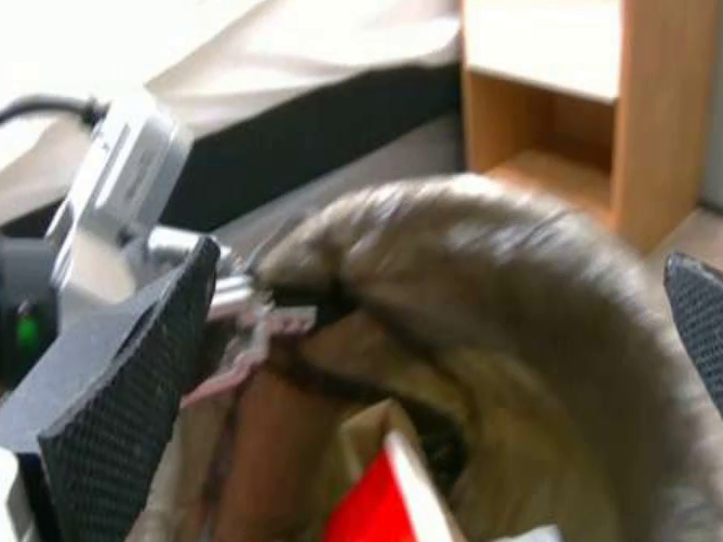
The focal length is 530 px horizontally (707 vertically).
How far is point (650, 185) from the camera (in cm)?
99.9
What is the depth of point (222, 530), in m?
0.32
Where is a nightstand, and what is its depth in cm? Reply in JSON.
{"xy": [587, 42], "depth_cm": 87.4}
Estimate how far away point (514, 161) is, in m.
1.32
